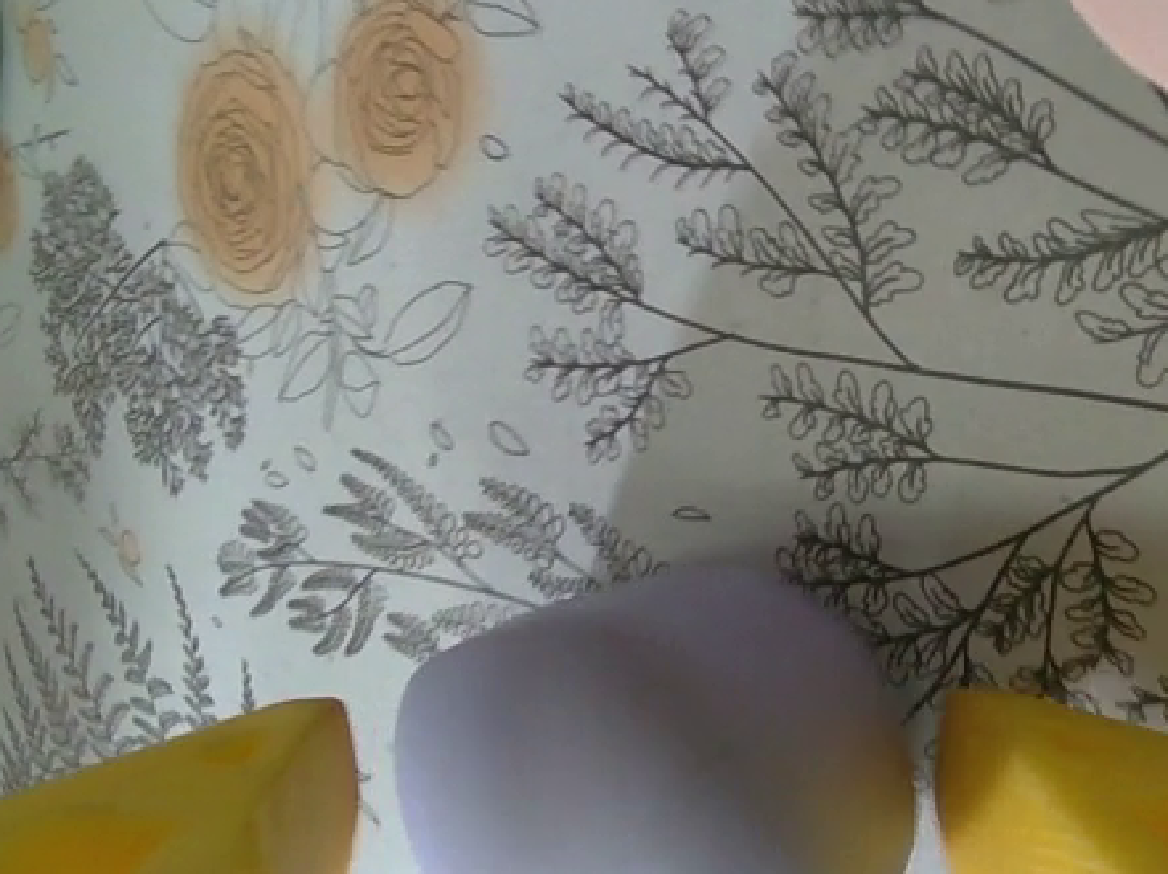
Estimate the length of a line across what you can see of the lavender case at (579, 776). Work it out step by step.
Physical span ≈ 5.3 cm
Edge pixels: (395, 776), (912, 776)
Span in the image = 912 - 395 = 517 px
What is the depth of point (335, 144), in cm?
14.9
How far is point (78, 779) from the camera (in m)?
0.075
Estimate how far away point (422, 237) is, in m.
0.139
